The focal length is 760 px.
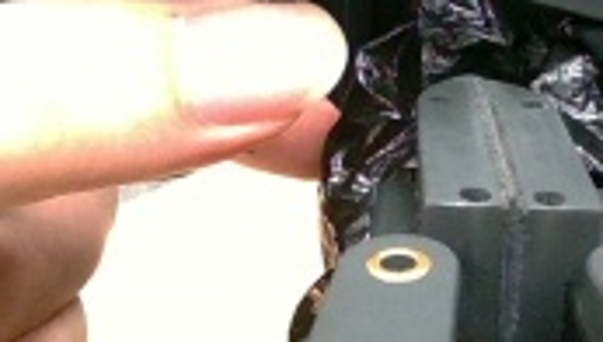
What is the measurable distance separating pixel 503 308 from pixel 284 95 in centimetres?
4.1

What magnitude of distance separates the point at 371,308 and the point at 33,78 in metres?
0.038

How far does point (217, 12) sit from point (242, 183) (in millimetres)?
527

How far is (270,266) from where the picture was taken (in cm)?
50.8

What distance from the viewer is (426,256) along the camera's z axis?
8.7 centimetres

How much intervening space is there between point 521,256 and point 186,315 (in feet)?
1.289

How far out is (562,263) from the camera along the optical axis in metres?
0.093

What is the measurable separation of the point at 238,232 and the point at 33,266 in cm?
44.9

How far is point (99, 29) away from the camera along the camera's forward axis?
0.070 meters

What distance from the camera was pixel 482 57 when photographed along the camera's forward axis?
0.147m

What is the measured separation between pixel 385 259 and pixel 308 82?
23 millimetres

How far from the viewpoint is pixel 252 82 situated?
0.075 m

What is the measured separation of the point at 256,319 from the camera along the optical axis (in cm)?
46.4

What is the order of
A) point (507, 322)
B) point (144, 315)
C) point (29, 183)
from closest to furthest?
point (29, 183) → point (507, 322) → point (144, 315)

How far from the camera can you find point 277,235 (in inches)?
21.21

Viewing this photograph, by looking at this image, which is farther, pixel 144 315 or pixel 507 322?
pixel 144 315

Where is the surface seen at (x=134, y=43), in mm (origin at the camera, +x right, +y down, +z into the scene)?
(-15, -12, 71)

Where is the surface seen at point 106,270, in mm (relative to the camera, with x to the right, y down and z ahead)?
(-119, 61, 507)

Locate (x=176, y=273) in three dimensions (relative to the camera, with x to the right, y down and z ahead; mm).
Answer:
(-76, 63, 503)

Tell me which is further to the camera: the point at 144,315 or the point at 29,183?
the point at 144,315

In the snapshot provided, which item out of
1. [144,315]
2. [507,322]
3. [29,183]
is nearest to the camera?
[29,183]

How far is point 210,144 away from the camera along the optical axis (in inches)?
2.98
